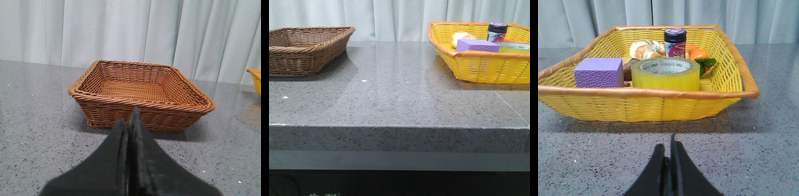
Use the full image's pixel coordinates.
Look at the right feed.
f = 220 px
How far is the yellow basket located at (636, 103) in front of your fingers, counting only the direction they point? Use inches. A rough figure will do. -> The yellow basket located at (636, 103) lies ahead of the gripper tips, along the gripper axis, by 6 inches.
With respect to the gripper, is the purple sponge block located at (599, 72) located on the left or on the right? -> With the gripper as reference, the purple sponge block located at (599, 72) sits to the left.
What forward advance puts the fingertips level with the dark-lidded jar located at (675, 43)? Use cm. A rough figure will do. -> Counting only the direction the gripper points, the dark-lidded jar located at (675, 43) is ahead of the jaw tips by 37 centimeters.
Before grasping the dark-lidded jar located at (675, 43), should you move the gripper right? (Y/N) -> Y.
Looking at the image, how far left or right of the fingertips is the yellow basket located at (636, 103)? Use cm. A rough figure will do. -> Taken left-right from the claw, the yellow basket located at (636, 103) is located 4 centimeters to the left.
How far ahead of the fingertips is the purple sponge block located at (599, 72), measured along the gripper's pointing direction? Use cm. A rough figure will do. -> The fingertips would draw even with the purple sponge block located at (599, 72) after a forward move of 20 centimeters.
